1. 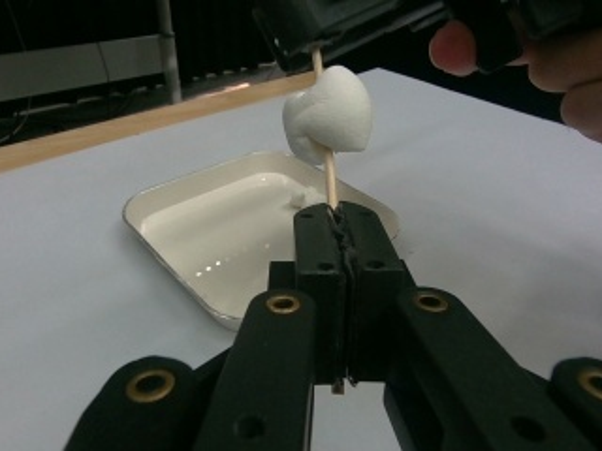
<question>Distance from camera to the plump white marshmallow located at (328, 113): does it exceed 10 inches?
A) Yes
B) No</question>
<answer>B) No</answer>
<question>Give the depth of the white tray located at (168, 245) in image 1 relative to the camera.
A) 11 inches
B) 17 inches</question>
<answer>A) 11 inches</answer>
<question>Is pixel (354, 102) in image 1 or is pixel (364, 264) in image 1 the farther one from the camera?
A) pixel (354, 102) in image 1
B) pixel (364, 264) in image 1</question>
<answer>A) pixel (354, 102) in image 1</answer>
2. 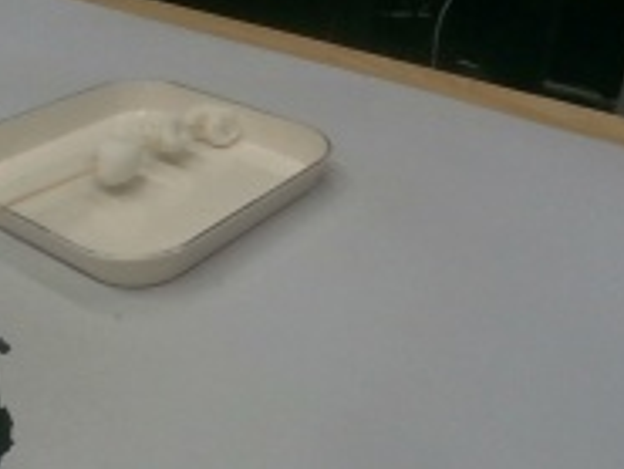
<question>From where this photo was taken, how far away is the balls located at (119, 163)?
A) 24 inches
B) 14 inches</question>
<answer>B) 14 inches</answer>
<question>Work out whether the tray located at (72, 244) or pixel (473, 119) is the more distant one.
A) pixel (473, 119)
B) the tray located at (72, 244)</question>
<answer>A) pixel (473, 119)</answer>
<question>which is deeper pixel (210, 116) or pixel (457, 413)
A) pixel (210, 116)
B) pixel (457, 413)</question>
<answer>A) pixel (210, 116)</answer>
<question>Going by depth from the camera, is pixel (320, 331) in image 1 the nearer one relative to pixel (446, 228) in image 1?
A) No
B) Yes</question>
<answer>B) Yes</answer>
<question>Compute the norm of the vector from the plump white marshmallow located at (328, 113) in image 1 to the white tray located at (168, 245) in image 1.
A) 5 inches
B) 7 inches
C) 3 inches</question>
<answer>B) 7 inches</answer>
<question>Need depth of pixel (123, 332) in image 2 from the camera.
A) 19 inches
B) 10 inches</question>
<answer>B) 10 inches</answer>
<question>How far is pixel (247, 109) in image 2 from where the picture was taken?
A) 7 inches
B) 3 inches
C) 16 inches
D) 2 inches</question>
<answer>C) 16 inches</answer>
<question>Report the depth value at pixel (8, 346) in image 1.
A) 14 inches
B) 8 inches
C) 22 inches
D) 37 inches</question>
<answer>B) 8 inches</answer>
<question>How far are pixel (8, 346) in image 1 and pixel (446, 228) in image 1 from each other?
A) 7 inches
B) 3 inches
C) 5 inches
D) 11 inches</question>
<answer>D) 11 inches</answer>
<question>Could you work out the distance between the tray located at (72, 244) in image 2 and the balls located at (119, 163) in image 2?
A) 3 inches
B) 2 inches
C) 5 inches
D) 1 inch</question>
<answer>A) 3 inches</answer>
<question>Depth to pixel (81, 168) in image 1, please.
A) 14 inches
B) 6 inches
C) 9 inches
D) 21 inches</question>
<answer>A) 14 inches</answer>
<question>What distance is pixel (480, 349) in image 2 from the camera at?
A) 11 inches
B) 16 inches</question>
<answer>A) 11 inches</answer>
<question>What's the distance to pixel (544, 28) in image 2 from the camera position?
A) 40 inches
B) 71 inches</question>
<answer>B) 71 inches</answer>
